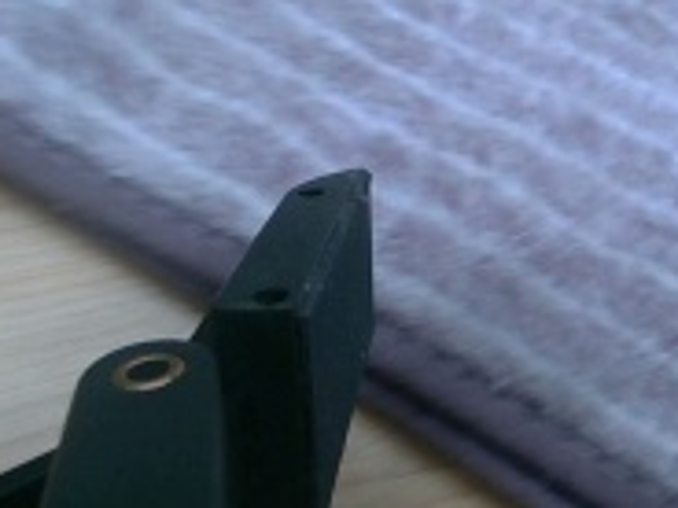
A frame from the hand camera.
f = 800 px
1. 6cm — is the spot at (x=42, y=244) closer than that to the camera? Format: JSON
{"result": false}
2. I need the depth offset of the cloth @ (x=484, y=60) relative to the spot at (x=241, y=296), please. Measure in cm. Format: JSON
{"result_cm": 9.9}
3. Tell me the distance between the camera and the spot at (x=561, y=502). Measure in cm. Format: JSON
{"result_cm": 13.0}
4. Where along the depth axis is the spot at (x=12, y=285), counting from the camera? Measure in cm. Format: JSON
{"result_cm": 13.8}
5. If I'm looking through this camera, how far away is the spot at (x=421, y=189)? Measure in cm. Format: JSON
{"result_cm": 15.7}
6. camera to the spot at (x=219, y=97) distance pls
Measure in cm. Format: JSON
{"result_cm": 16.0}
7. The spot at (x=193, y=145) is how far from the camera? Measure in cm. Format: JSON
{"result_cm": 15.4}
